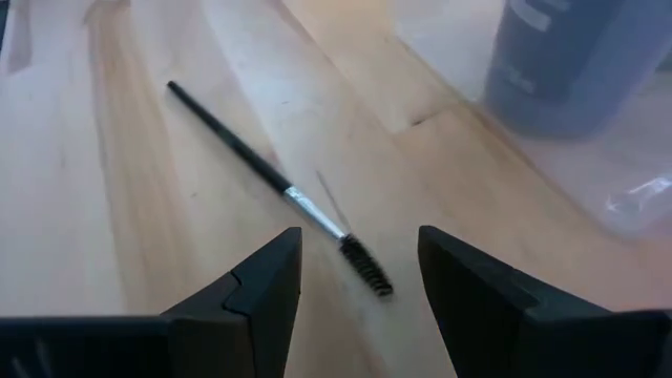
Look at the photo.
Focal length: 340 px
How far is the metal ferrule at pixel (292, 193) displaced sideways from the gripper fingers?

2.7 centimeters to the left.

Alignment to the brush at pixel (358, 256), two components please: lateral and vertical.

0.2 centimeters to the left, 0.9 centimeters down.

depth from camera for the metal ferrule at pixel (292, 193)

13.6 centimeters.

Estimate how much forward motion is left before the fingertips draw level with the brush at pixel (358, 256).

0.6 centimeters.

